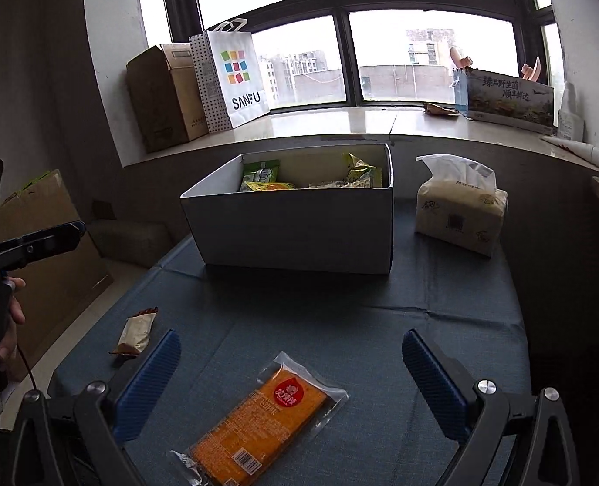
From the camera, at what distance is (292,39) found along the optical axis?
0.876m

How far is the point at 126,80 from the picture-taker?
2.393 feet

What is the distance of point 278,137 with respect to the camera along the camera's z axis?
551 mm

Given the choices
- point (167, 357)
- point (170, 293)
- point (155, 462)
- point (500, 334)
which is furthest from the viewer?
point (170, 293)

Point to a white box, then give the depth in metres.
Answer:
(297, 227), 0.328 metres

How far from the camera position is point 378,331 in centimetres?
26.4

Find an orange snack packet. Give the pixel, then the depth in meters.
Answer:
[261, 423], 0.182 meters

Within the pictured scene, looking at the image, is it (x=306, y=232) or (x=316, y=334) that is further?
(x=306, y=232)

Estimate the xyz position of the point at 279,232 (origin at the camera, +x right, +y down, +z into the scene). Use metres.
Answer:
(-0.025, -0.013, 0.340)

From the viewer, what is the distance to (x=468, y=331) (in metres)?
0.234

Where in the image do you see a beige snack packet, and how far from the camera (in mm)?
(134, 334), 278 mm

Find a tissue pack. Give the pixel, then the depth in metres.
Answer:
(458, 210), 0.326 metres

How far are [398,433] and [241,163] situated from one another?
50.5 cm

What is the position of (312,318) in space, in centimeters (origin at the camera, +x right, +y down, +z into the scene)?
(1.5, 8.5, 29.4)

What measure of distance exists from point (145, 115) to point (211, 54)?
13.33 inches

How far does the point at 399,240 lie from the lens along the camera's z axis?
1.281ft

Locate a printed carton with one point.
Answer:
[506, 95]

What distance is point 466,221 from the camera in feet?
1.061

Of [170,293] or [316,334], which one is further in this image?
[170,293]

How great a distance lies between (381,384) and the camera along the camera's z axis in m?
0.212

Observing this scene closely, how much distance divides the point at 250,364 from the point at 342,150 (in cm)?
37.6

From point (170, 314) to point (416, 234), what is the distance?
0.387 metres
